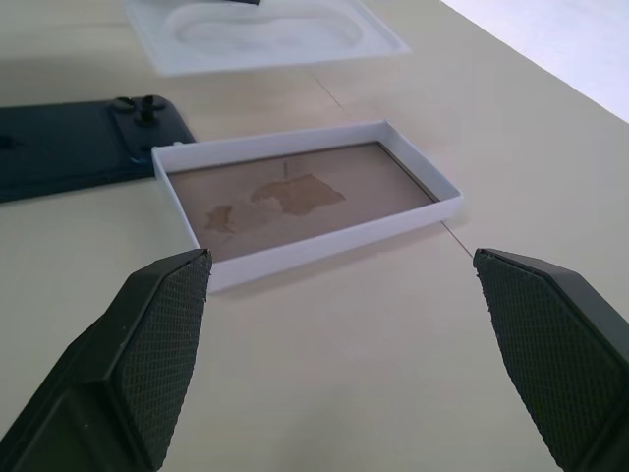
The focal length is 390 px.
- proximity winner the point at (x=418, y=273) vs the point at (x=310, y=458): The point at (x=310, y=458).
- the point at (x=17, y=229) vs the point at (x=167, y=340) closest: The point at (x=167, y=340).
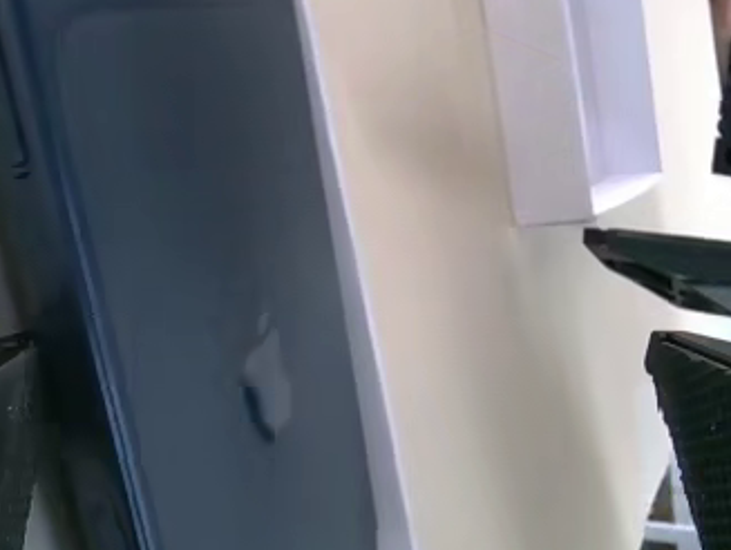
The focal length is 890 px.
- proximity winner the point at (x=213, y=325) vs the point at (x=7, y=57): The point at (x=7, y=57).
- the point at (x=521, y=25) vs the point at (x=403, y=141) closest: The point at (x=403, y=141).
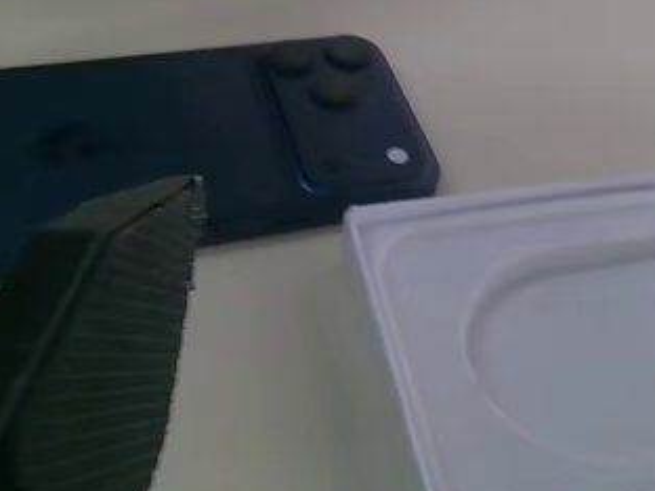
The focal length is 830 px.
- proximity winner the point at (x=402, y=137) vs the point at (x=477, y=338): The point at (x=477, y=338).
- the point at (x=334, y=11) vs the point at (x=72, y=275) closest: The point at (x=72, y=275).
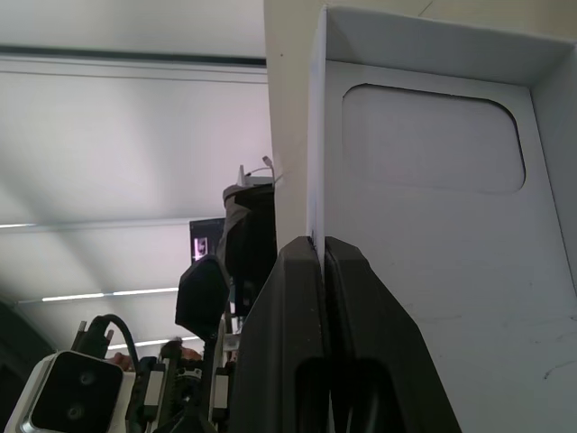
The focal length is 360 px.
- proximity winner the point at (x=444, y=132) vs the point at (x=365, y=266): The point at (x=365, y=266).
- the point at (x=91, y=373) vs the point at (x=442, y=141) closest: The point at (x=442, y=141).
